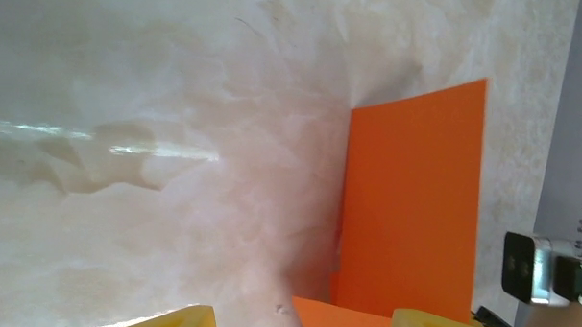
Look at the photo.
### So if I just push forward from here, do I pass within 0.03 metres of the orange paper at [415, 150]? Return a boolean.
False

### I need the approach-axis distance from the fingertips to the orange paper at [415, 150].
About 0.115 metres

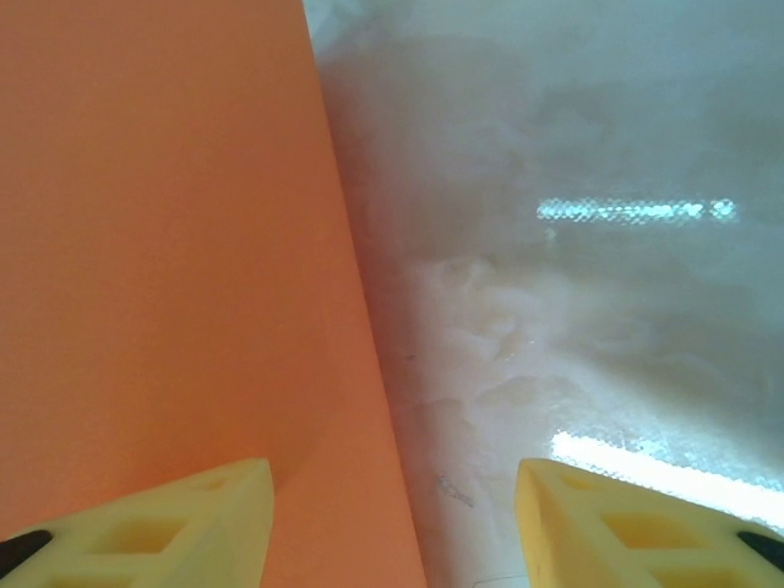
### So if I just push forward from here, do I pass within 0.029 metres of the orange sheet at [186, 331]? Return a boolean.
False

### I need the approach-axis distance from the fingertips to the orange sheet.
About 0.009 metres

